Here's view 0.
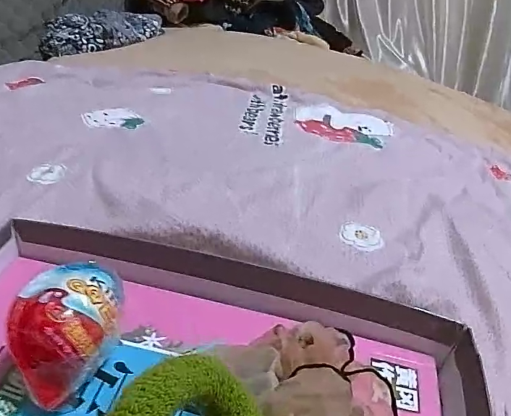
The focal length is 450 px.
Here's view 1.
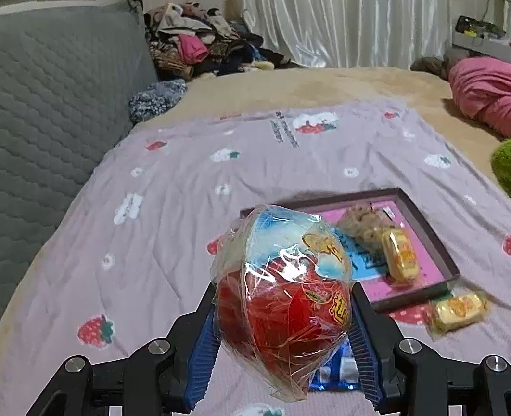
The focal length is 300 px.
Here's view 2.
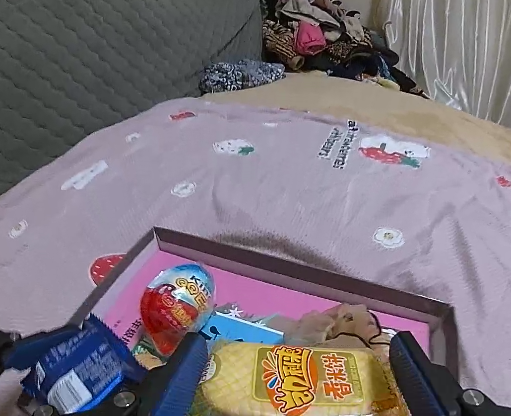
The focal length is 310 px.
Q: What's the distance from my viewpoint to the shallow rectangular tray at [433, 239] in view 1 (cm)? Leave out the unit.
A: 41.7
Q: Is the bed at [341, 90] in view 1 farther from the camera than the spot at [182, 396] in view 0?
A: yes
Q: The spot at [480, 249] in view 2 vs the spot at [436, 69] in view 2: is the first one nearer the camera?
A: yes
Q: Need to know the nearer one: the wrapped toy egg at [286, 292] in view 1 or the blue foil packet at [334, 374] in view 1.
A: wrapped toy egg
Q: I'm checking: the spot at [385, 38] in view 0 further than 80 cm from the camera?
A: yes
